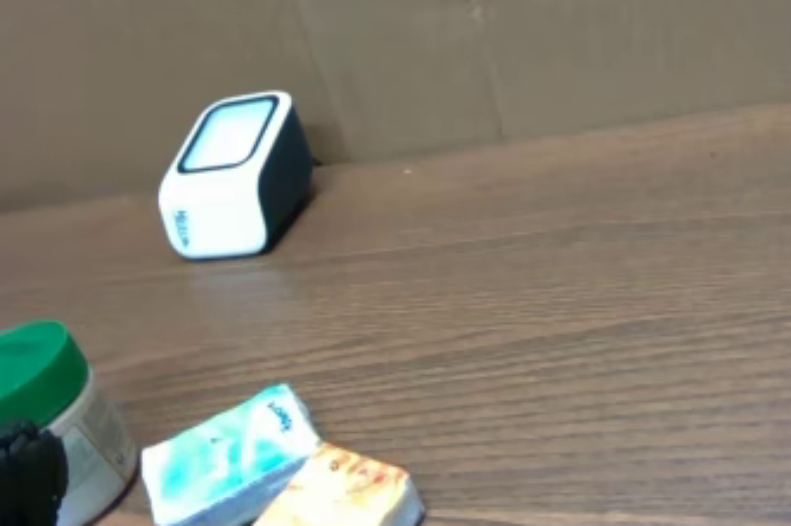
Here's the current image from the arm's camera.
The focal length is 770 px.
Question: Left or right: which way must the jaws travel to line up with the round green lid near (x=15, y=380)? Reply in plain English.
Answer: From the hand's current position, the round green lid near (x=15, y=380) is to the left.

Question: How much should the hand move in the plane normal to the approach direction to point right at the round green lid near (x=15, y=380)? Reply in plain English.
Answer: To line the gripper up with the round green lid near (x=15, y=380) in its own frame, it should move 200 mm left and 153 mm down.

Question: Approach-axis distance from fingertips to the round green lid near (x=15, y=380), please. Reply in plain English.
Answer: Along the tool axis, the round green lid near (x=15, y=380) sits beyond the tool tip by 200 mm.

